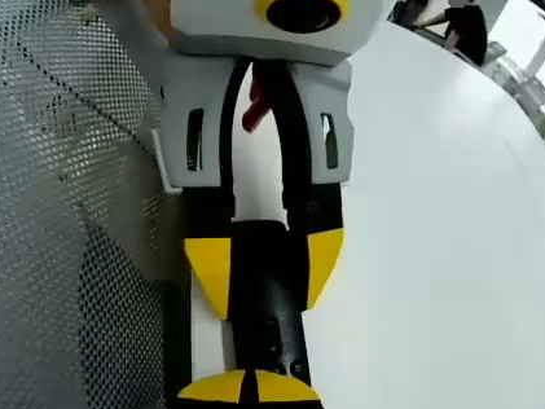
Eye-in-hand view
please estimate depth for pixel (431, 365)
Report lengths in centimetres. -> 14.4
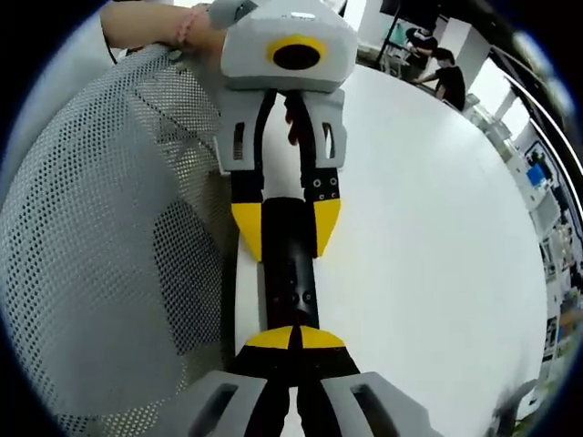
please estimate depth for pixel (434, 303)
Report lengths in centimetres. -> 15.0
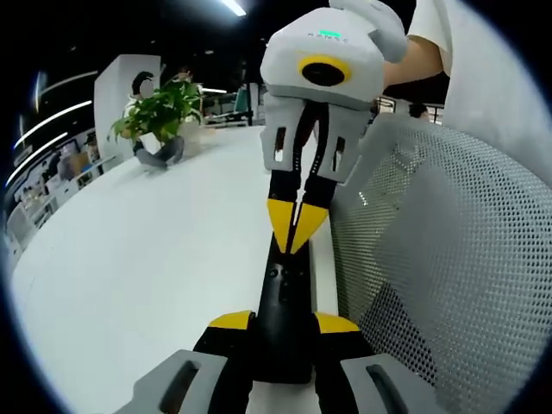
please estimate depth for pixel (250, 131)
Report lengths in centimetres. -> 101.2
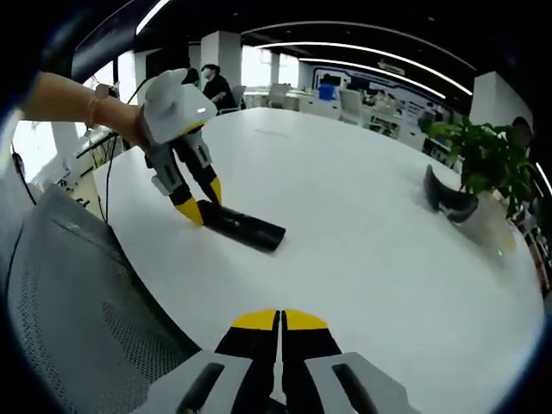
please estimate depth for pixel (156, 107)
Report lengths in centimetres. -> 11.9
